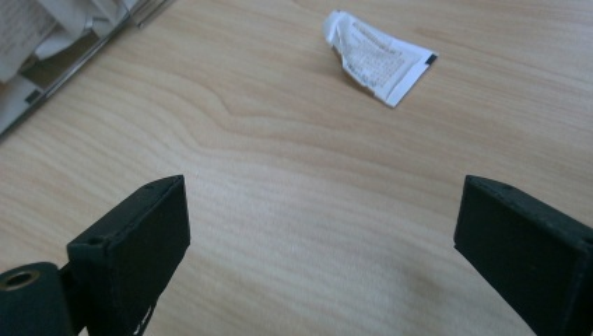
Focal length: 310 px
Prompt: Estimate depth: pixel 237,249. Measure in cm. Number only.
Response: 13.4

Prompt: When you look at this picture and think about how far things are from the camera, which would you say is nearer, pixel 304,300 or pixel 491,165?
Response: pixel 304,300

Prompt: If you stretched a string from pixel 237,249 straight to pixel 589,163, how long would it be? Measure in cm. Number only.
Response: 16.5

Prompt: How far is pixel 416,198 from where the picture was taken? Measure in cm. Number only.
Response: 13.8

